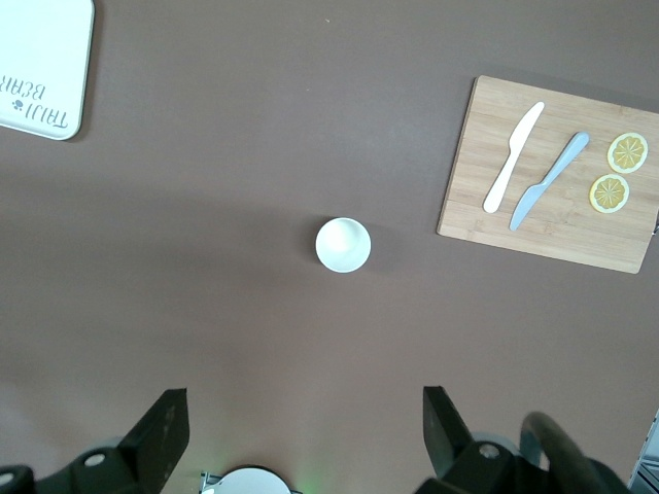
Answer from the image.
From where this photo was taken, how far away is the spot at pixel x=101, y=80? Use cm. A rough figure will do. Leave out the unit.
Answer:
59
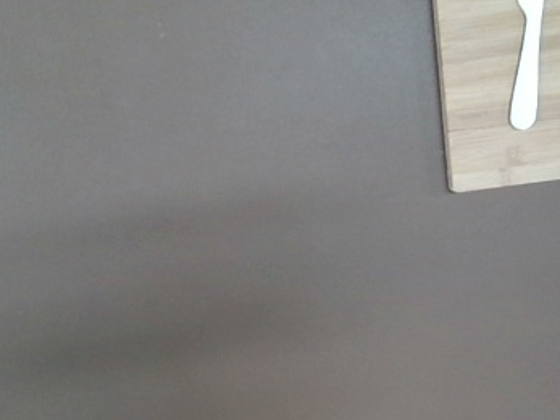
From where this photo was taken, how far away is the spot at pixel x=13, y=289? Use cm. A rough figure will do. Leave out the unit.
Answer:
61
